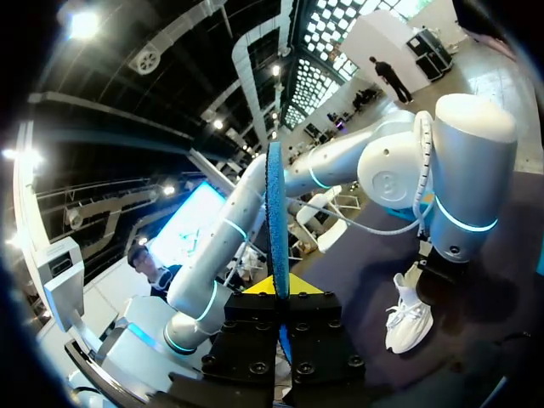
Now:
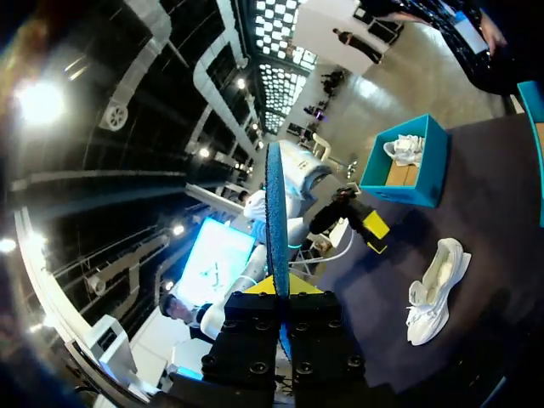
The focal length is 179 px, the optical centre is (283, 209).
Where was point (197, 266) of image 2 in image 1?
[178, 228]
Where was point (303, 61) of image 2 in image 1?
[342, 69]
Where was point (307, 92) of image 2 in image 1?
[335, 99]
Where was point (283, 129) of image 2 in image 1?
[300, 127]
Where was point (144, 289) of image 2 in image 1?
[117, 237]
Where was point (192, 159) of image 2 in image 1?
[205, 126]
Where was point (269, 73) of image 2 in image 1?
[305, 69]
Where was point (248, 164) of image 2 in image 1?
[256, 149]
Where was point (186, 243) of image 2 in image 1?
[172, 205]
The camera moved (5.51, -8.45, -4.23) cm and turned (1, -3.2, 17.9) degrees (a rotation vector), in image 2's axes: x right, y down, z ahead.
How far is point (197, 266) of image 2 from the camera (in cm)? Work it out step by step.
Match in image 1: (178, 228)
Lens distortion: too large to triangulate
Depth ≈ 180.0 cm
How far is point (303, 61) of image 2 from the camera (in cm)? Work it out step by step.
Match in image 1: (342, 69)
Lens distortion: too large to triangulate
Depth ≈ 537.9 cm
